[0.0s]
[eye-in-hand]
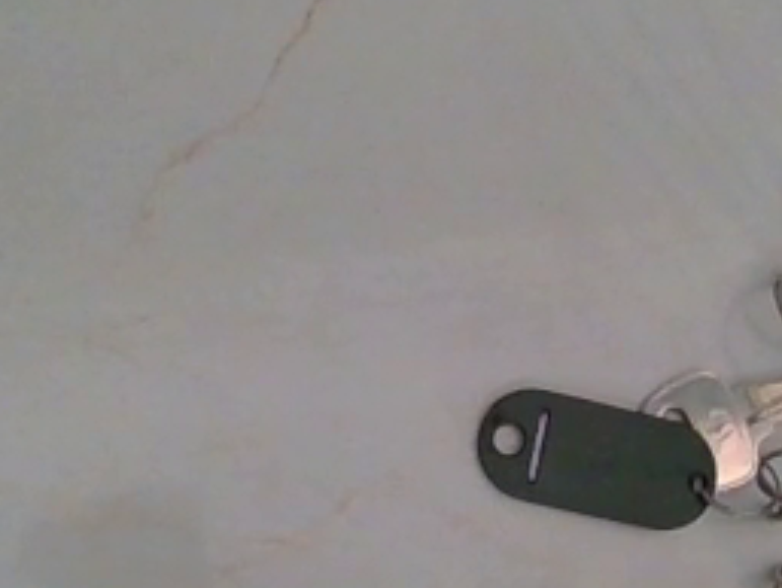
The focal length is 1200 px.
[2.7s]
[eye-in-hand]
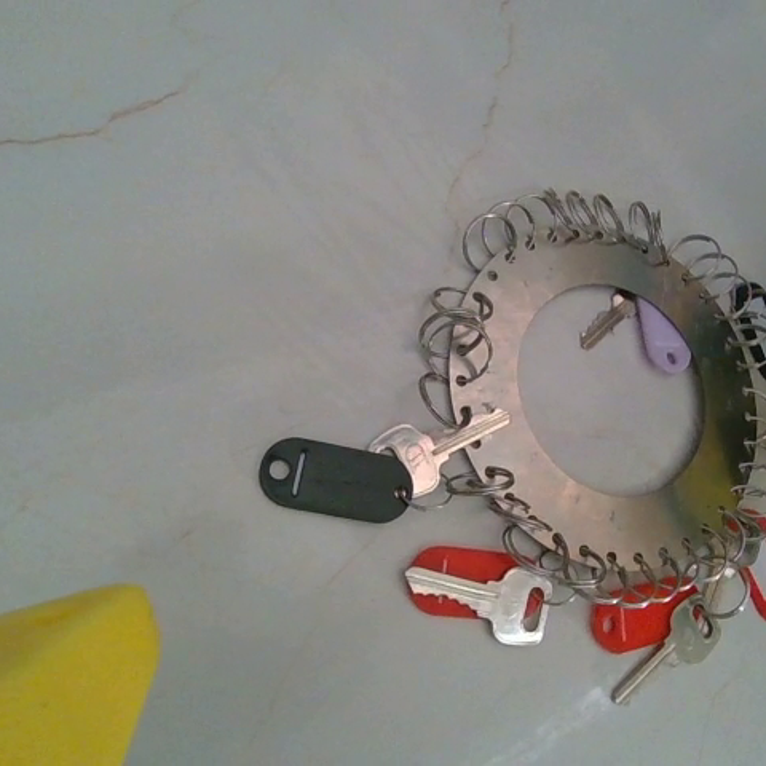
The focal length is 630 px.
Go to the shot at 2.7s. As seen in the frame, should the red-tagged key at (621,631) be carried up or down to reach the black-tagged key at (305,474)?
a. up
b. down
a. up
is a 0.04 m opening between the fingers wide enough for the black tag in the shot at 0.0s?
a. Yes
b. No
a. Yes
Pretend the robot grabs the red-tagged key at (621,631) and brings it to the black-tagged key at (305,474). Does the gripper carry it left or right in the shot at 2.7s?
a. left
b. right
a. left
